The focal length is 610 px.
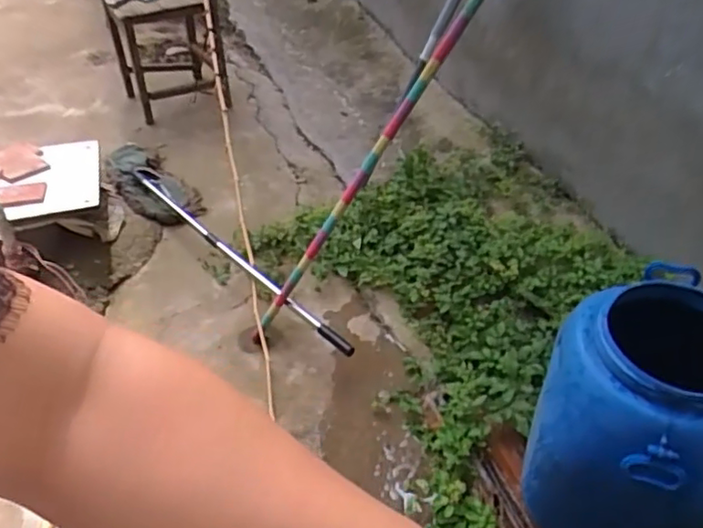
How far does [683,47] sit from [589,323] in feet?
2.70

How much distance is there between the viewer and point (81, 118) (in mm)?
2479

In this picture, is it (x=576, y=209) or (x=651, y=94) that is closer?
(x=651, y=94)

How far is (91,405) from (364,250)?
1.68 meters

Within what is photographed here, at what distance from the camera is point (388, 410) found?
1.54 meters

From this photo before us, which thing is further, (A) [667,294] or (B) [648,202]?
(B) [648,202]

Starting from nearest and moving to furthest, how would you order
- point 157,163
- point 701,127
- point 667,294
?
1. point 667,294
2. point 701,127
3. point 157,163

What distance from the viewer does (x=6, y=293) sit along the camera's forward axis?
0.765 feet

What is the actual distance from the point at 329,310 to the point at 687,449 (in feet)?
3.45

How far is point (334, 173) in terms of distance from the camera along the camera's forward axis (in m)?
2.24

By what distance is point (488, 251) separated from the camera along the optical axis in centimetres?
175.9

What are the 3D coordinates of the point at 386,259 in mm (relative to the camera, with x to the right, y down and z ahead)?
(107, -12, 1851)

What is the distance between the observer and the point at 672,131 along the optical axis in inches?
61.84

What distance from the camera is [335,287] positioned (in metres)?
1.82

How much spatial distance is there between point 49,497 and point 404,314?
1504 millimetres

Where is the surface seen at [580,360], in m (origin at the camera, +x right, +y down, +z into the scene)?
(0.376, 0.158, 1.001)

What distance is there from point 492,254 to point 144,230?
3.682 feet

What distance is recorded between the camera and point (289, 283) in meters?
1.57

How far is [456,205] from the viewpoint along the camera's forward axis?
1913 mm

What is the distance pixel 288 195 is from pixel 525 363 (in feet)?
3.19

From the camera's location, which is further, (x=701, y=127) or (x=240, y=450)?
(x=701, y=127)

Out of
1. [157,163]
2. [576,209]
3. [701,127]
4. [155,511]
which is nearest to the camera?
[155,511]

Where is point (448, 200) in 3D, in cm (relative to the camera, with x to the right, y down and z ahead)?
(30.9, -20.2, 193.8)
